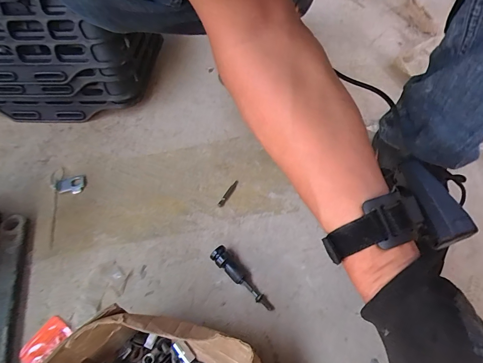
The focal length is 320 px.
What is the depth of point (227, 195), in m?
0.455
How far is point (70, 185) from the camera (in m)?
0.465
